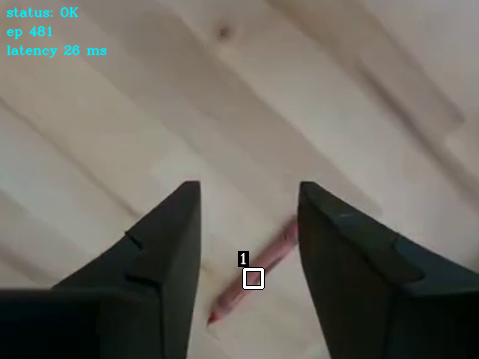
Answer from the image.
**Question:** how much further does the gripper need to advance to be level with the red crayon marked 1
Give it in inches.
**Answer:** 3.6 in

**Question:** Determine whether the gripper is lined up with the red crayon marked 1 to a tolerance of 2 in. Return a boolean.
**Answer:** false

